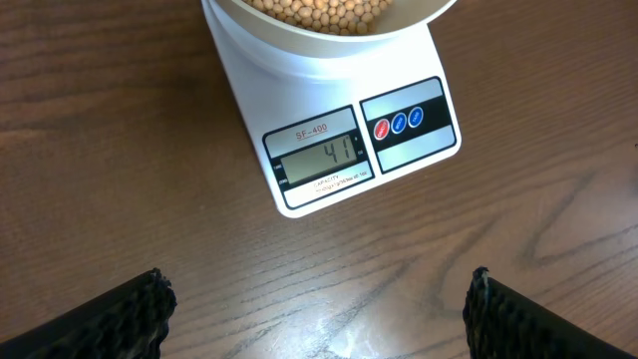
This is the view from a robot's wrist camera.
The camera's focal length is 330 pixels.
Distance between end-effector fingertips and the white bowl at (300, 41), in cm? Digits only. 11.5
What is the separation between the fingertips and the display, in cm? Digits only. 14.1
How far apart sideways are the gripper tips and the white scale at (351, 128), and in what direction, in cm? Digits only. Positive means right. 2.1
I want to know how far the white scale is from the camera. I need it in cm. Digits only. 22.9
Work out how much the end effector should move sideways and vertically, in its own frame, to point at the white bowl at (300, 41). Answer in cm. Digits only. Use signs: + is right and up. -1.0, 6.4
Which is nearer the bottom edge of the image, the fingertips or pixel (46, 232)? the fingertips
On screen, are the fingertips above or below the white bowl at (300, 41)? below
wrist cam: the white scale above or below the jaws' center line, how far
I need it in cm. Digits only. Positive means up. 0.4
